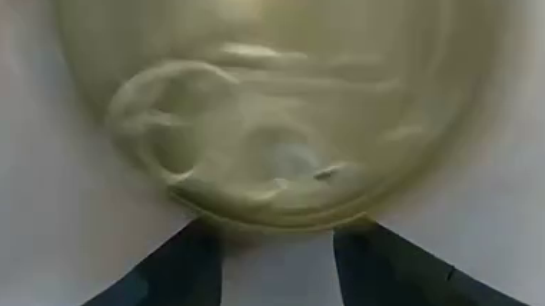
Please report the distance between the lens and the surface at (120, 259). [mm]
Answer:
105 millimeters
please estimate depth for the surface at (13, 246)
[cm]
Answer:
10.0 centimeters
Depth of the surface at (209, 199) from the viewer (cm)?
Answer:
10.4 centimeters
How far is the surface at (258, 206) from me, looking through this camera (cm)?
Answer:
10.7 centimeters
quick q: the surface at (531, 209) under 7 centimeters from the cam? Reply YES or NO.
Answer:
NO
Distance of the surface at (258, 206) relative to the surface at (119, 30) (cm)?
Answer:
5.0 centimeters
